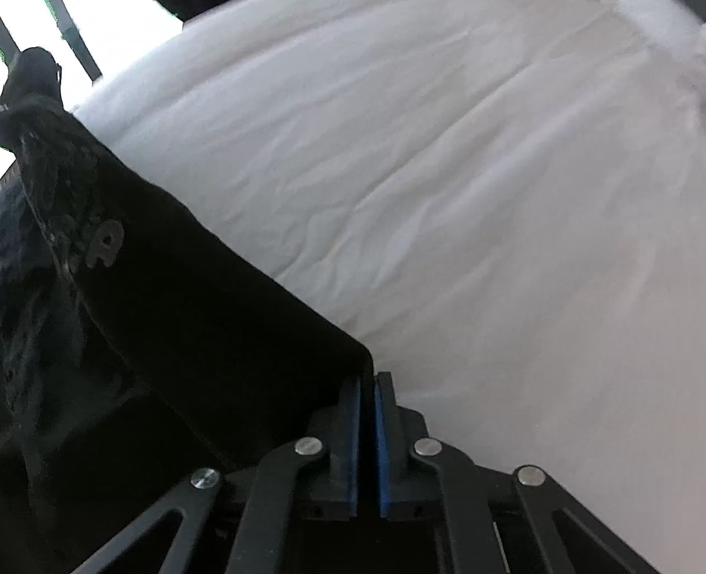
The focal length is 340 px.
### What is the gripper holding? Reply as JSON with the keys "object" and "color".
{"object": "garment", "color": "black"}

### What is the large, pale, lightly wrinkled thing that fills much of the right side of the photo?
A white cloth or sheet

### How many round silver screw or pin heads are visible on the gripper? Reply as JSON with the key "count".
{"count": 4}

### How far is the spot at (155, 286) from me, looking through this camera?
Roughly 11.1 cm.

